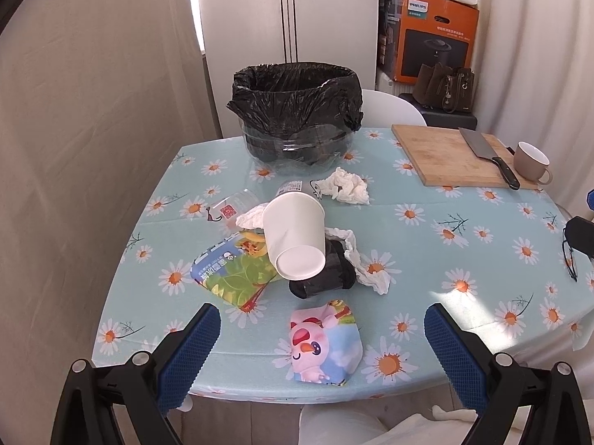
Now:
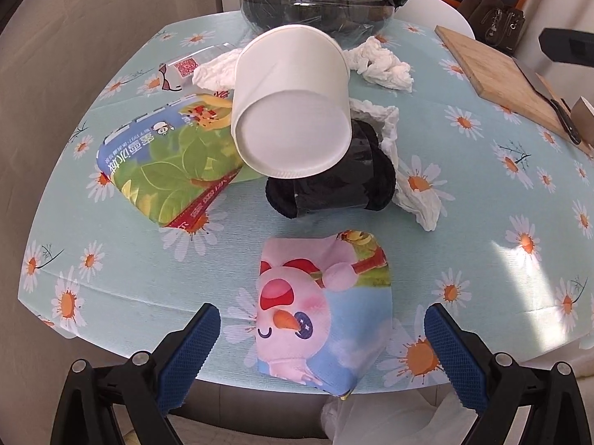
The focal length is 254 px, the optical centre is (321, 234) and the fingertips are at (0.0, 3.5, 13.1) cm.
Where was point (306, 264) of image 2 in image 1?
[314, 319]
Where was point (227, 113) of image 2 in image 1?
[262, 245]
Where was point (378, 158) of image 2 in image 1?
[343, 262]
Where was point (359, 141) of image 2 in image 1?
[332, 255]
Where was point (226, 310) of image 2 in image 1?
[273, 350]
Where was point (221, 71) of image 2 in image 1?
[252, 218]
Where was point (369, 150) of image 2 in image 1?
[337, 259]
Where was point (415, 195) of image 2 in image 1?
[372, 276]
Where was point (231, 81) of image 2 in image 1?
[260, 224]
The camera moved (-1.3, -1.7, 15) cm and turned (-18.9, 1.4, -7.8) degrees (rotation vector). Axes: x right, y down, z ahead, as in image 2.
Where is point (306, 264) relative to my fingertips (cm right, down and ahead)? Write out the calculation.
Match in image 1: (314, 319)
Lens distortion: too large to triangulate
Depth ≈ 14.0 cm
Right of the camera = (x - centre x) × depth / focal length = (306 - 321) × 14.0 / 254 = -0.8 cm
Down from the camera = (y - centre y) × depth / focal length = (264 - 234) × 14.0 / 254 = 1.7 cm
From the fingertips = (right, down, depth) - fingertips = (-0.8, 1.7, 14.0) - (0.0, 3.5, 13.1) = (-0.8, -1.8, 0.9) cm
If I closed now, would that point be between the fingertips? maybe
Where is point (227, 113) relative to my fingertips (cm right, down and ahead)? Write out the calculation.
Match in image 1: (262, 245)
Lens distortion: too large to triangulate
Depth ≈ 14.5 cm
Right of the camera ≈ -6.2 cm
Down from the camera ≈ -8.0 cm
From the fingertips = (right, down, depth) - fingertips = (-6.2, -8.0, 14.5) - (0.0, 3.5, 13.1) = (-6.2, -11.5, 1.4) cm
If I closed now, would that point be between the fingertips? no
